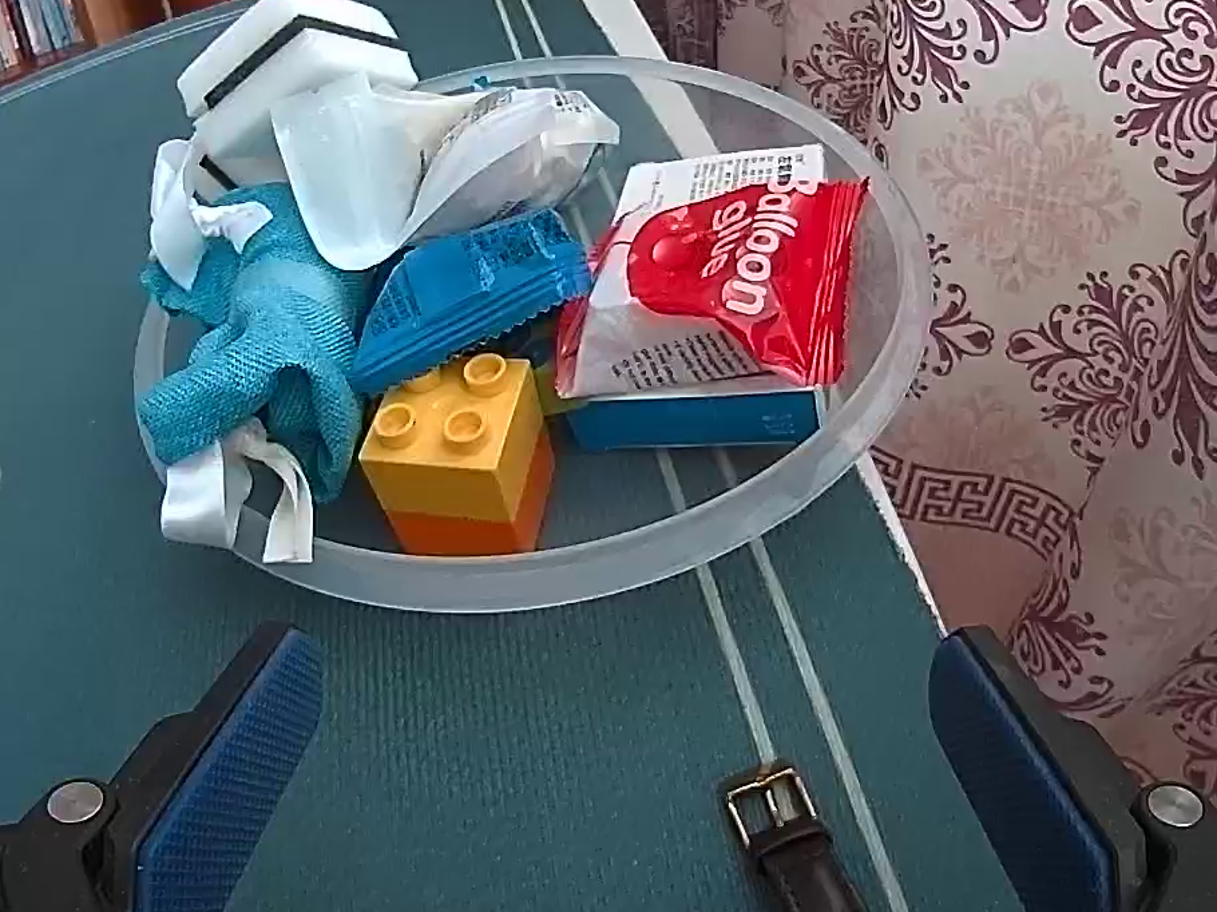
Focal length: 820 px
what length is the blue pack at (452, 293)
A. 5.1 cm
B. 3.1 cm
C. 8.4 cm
A
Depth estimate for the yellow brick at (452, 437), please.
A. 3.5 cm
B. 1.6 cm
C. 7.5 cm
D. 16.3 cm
D
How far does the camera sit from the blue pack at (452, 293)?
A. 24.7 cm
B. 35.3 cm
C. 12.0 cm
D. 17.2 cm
D
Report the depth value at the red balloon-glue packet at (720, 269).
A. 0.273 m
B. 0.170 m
B
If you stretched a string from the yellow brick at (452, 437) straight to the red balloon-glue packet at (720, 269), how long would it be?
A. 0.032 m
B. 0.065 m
B
